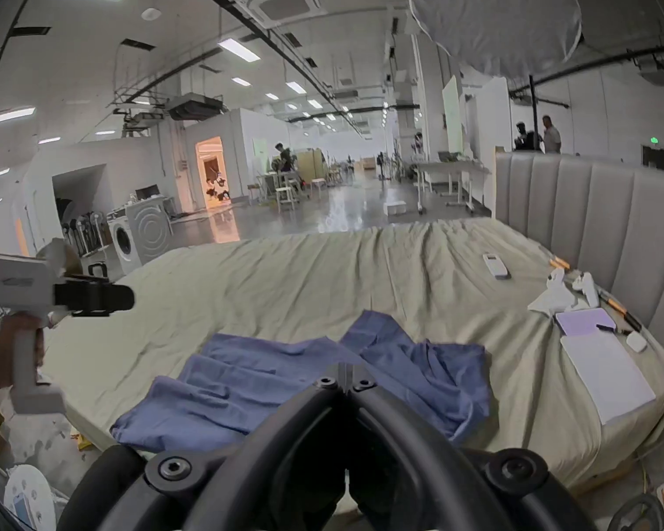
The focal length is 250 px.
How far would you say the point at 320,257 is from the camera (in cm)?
91.2

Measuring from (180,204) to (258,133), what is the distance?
3.308 metres

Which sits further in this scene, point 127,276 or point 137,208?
point 137,208

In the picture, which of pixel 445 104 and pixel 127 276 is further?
pixel 445 104

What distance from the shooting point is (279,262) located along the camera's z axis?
0.930m

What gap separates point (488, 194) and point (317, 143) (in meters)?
5.844

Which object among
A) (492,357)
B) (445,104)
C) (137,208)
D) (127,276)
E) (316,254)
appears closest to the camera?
(492,357)

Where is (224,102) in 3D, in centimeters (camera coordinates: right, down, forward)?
(-351.7, -514.4, 638.0)

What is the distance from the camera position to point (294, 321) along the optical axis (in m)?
0.566

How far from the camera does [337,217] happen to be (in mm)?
3727

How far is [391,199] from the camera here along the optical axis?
455.5cm

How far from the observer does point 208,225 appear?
4912mm

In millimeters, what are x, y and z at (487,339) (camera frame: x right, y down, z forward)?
(297, 145, 403)

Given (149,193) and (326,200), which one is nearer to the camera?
(326,200)

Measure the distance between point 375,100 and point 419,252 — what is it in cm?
792.2

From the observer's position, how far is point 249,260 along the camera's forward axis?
989 mm

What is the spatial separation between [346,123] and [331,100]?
956mm

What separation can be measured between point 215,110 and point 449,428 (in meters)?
8.481

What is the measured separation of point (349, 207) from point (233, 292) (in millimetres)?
3773

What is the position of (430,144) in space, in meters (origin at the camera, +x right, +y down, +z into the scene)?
(2.282, -2.843, 5.092)

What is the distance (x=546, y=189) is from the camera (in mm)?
624

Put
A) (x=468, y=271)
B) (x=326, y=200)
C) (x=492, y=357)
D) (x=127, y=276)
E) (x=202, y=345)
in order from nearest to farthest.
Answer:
(x=492, y=357), (x=202, y=345), (x=468, y=271), (x=127, y=276), (x=326, y=200)

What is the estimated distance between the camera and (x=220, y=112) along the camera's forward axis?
20.642 ft
